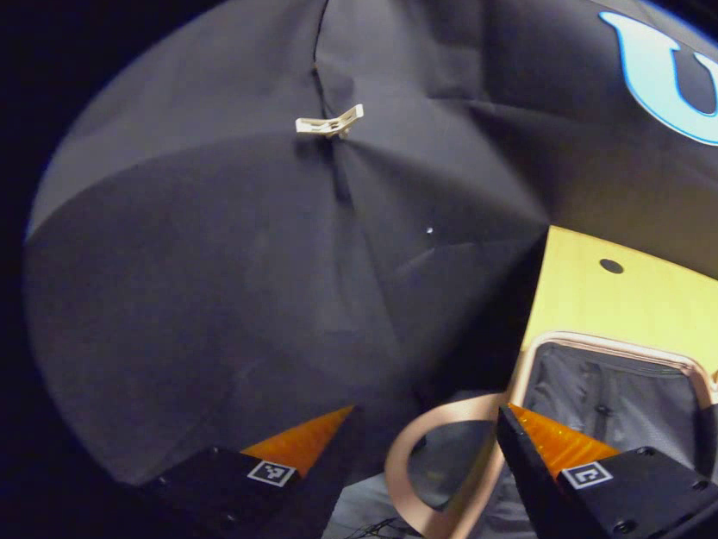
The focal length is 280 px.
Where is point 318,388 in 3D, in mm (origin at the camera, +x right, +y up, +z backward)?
(-82, -226, -442)

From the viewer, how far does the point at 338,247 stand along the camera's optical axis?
411mm

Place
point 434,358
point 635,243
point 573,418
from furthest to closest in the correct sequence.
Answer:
point 434,358, point 635,243, point 573,418

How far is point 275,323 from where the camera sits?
1.266ft

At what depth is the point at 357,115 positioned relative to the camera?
295mm

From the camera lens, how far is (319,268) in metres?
0.401

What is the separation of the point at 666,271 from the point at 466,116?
575 millimetres

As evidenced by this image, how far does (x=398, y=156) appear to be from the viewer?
0.426 metres

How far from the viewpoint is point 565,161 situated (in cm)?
39.2

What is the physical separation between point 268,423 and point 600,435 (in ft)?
1.607

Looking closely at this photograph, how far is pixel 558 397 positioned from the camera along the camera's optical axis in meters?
0.157

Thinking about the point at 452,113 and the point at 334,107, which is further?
the point at 452,113

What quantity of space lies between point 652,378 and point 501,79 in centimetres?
55.2

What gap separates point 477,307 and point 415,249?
1.068ft

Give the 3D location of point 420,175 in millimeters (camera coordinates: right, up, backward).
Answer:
(97, 187, -456)

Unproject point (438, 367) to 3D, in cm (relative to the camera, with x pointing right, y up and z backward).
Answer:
(22.3, -33.2, -75.8)

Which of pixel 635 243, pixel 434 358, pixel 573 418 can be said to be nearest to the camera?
pixel 573 418

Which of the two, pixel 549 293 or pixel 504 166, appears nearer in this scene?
pixel 549 293

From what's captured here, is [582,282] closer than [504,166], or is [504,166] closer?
[582,282]

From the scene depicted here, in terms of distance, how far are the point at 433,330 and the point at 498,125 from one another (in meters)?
0.548

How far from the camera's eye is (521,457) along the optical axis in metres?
0.072

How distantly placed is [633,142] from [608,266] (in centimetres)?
29.2

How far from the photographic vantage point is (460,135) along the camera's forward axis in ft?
1.444
